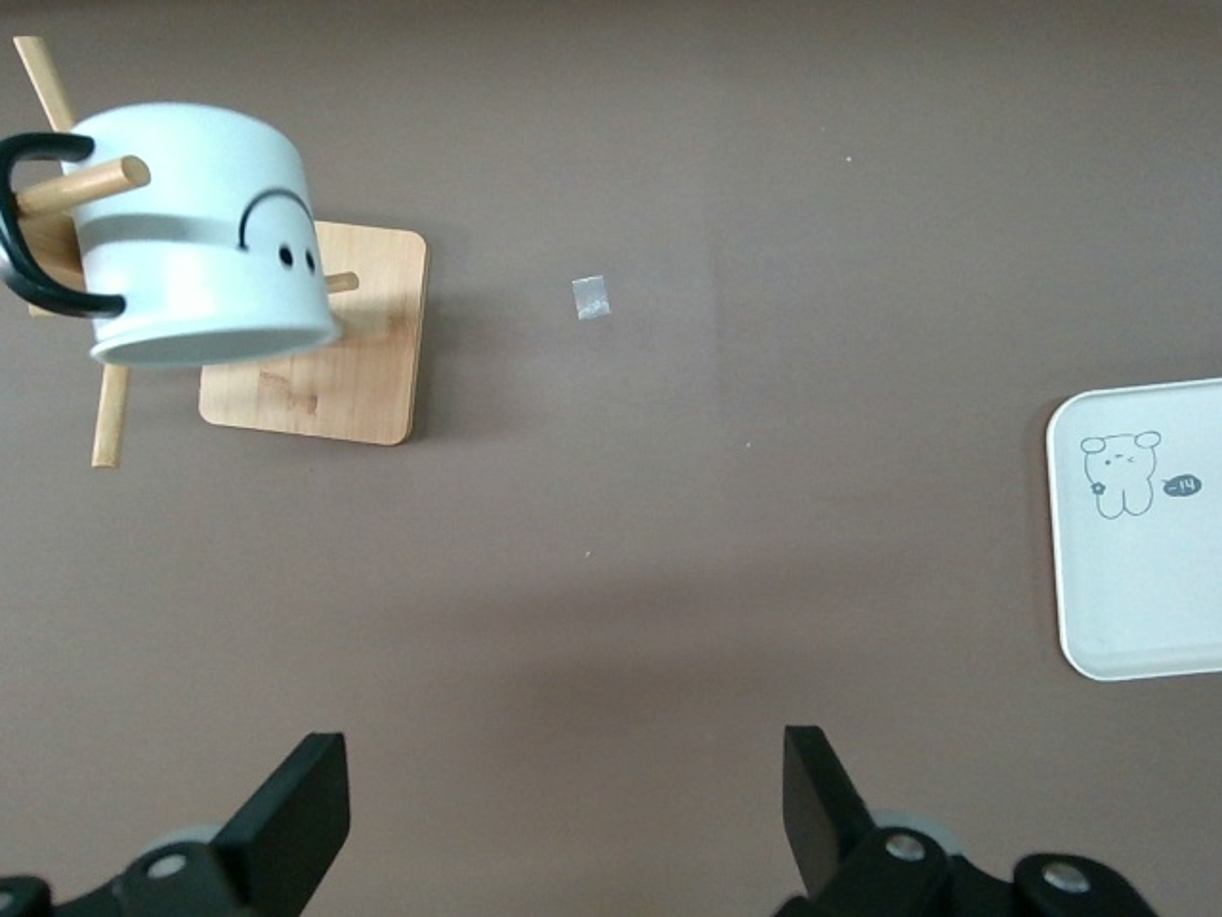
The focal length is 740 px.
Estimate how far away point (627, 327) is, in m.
0.555
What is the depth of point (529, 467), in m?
0.562
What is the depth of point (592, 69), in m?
0.546
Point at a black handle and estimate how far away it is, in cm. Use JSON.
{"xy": [23, 276], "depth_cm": 24.5}
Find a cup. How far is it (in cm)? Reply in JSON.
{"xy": [201, 262], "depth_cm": 27.6}
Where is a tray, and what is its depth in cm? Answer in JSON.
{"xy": [1135, 453], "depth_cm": 55.1}
